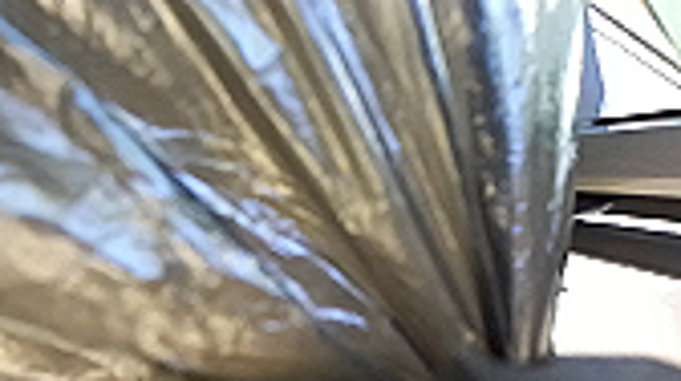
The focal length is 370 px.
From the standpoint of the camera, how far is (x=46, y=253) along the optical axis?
0.07 metres

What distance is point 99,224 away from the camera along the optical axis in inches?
2.84

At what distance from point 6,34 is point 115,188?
0.107 ft

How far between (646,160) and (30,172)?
0.840 ft

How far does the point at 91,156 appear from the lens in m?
0.07

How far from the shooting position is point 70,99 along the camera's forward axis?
0.07 m

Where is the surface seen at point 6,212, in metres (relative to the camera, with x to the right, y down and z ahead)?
(-0.061, 0.004, 0.067)

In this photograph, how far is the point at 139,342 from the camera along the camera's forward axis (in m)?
0.07

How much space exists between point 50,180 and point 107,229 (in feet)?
0.04

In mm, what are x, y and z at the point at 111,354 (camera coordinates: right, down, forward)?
(-46, 33, 74)

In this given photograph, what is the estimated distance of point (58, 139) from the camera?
0.229 ft

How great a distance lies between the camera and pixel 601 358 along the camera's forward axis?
0.09 meters

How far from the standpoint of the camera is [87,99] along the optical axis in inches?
2.83

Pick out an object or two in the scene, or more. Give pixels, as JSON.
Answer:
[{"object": "trash bag", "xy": [306, 192]}]

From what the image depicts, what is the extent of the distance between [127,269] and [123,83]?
0.04 metres
